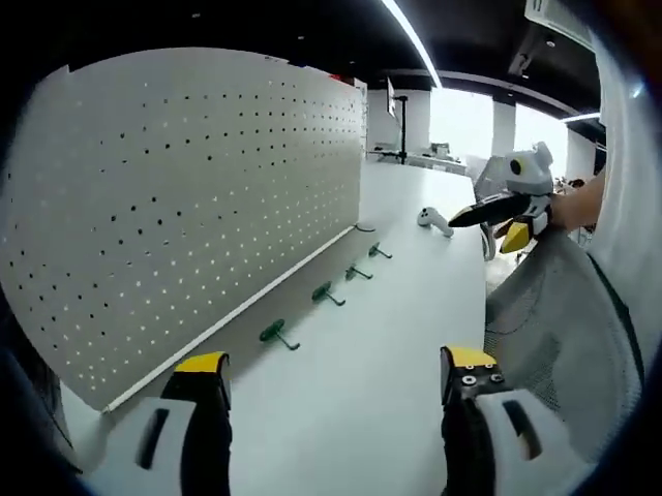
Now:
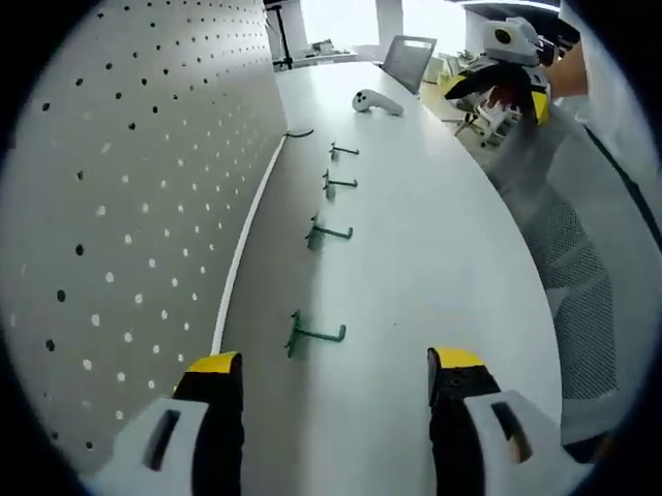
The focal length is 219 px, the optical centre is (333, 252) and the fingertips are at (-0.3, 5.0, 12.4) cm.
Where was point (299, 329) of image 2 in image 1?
[277, 332]
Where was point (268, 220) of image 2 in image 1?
[291, 284]
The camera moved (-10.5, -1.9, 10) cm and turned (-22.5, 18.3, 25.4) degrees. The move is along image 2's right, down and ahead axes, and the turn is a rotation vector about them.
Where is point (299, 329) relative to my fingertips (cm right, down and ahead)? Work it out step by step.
Match in image 1: (277, 332)
Lens distortion: small
With the camera's turn undone = (277, 332) rotated by (22.5, -18.3, -25.4) degrees = (228, 281)
Parallax in x = 228 - 299 = -71 px
Pixels from centre = 228 - 333 = -105 px
Depth = (focal length * move right - pixels from centre * move ahead) / parallax = (219 * (-10.5) - (-105) * 10) / (-71) = (-2299.5 - (-1050)) / (-71) = -1249.5 / (-71) = 17.6 cm
Right of the camera: about -2.9 cm
Down from the camera: about 6.5 cm
Offset = (right, down, depth) - fingertips = (-2.9, 6.5, 17.6) - (-0.3, 5.0, 12.4) = (-2.6, 1.5, 5.2) cm
Is that point where the fingertips would close? no
